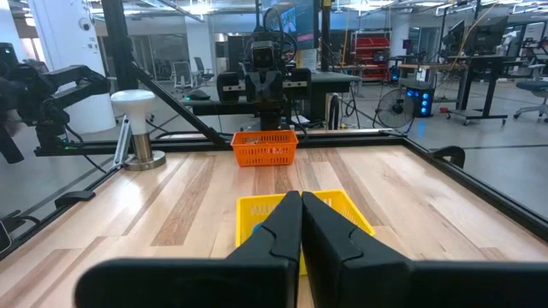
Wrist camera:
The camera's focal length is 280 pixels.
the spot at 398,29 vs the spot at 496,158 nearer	the spot at 496,158
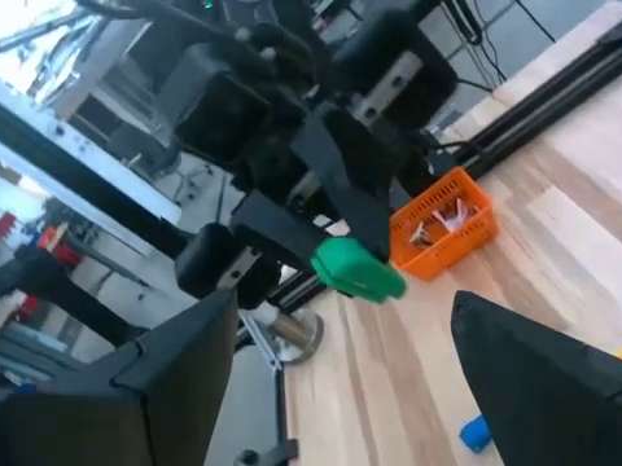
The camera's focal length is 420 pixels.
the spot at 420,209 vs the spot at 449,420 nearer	the spot at 449,420
